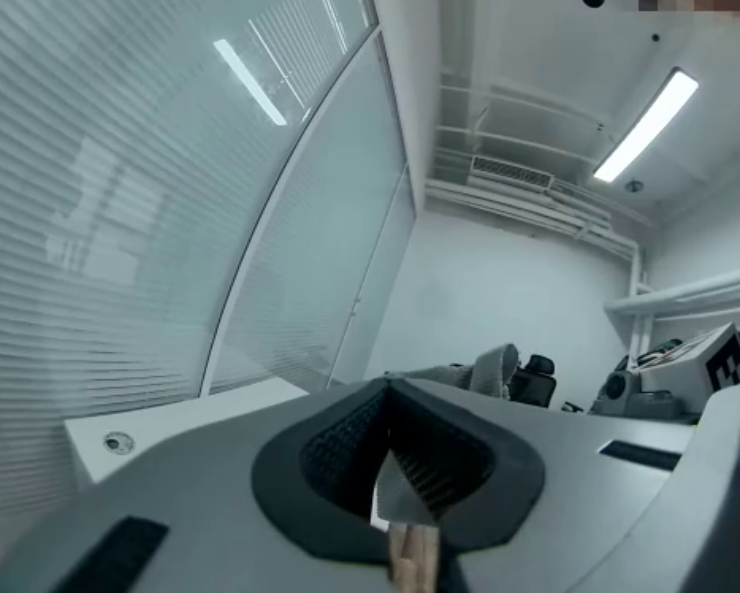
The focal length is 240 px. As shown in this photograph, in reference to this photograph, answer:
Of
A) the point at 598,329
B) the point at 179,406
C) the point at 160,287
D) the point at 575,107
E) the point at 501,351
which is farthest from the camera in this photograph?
the point at 598,329

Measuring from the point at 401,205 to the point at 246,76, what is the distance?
5.724 ft

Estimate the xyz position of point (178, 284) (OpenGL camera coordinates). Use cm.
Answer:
(-45.4, 1.6, -48.8)

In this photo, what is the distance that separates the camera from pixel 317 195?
0.874 m

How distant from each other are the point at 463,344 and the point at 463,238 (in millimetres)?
1236

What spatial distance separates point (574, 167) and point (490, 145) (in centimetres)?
103.5

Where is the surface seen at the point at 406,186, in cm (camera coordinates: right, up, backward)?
(32.1, 97.6, -196.0)

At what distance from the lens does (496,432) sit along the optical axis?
0.065 metres

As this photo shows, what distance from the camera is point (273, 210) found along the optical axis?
2.277 feet

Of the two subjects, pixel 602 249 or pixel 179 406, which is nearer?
pixel 179 406

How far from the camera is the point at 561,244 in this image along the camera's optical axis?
2.436 meters

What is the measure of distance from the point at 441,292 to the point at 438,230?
0.756 m

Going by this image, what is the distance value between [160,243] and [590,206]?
11.219 ft

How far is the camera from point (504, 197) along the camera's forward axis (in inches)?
88.19

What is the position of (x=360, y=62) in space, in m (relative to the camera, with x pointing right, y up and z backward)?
(-0.054, 0.980, -0.732)

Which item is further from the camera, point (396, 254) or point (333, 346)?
point (396, 254)

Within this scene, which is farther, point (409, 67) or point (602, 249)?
point (602, 249)

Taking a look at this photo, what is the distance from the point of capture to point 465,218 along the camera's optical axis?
2699mm

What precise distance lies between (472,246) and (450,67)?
194.8 centimetres

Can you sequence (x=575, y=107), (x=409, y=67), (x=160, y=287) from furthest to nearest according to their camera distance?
(x=575, y=107), (x=409, y=67), (x=160, y=287)

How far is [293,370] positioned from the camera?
115.7 cm

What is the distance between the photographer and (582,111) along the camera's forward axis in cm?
132.4

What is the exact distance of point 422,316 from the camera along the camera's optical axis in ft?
8.622
